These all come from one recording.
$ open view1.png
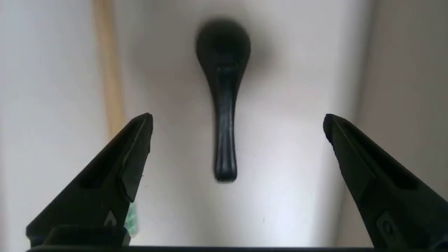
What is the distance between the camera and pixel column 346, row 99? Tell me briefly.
About 0.223 m.
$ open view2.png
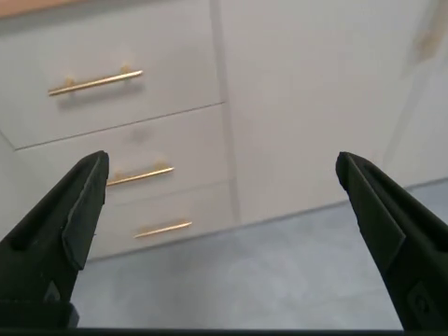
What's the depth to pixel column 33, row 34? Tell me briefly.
Somewhere near 0.415 m.
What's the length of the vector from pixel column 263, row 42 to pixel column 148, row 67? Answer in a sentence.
I'd say 0.202 m.
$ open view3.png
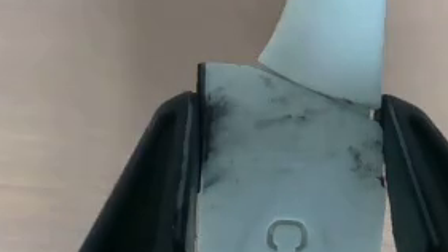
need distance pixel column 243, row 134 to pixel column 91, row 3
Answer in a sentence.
My estimate is 0.125 m.
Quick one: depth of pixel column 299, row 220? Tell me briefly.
0.134 m, roughly.
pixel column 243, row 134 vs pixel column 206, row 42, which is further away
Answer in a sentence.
Pixel column 206, row 42 is the more distant one.
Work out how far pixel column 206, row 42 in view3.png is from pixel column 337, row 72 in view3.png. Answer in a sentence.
They're about 0.098 m apart.
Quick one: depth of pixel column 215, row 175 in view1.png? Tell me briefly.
Depth: 0.235 m.
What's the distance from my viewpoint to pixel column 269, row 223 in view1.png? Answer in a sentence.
Its depth is about 0.252 m.
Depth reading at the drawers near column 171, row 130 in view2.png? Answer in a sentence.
I'd estimate 0.617 m.
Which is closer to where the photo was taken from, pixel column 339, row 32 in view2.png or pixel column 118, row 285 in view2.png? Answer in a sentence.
Pixel column 339, row 32 in view2.png is the nearer one.
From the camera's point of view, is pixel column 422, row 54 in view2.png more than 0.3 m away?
Yes.
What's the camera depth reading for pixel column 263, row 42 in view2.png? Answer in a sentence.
Pixel column 263, row 42 in view2.png sits about 0.533 m away.
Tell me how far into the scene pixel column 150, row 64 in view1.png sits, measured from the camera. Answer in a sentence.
It's about 0.211 m away.
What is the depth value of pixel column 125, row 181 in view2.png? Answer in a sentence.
Its depth is about 0.671 m.
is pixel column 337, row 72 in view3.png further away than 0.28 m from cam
No.
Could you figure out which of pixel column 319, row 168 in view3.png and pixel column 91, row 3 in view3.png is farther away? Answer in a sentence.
It's pixel column 91, row 3 in view3.png.
